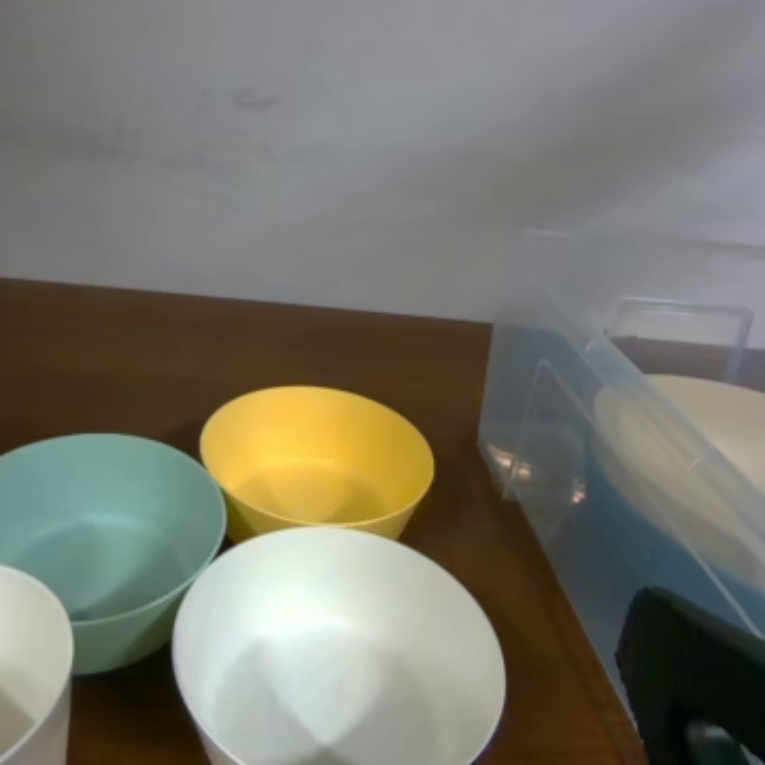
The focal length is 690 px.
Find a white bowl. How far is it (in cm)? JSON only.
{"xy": [343, 666], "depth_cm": 28.7}
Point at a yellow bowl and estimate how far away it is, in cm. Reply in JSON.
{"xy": [319, 460], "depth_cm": 41.0}
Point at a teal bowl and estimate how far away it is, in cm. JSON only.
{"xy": [92, 511], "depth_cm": 34.8}
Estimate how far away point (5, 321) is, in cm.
54.6
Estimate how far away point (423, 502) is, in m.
0.400
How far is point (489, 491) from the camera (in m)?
0.413
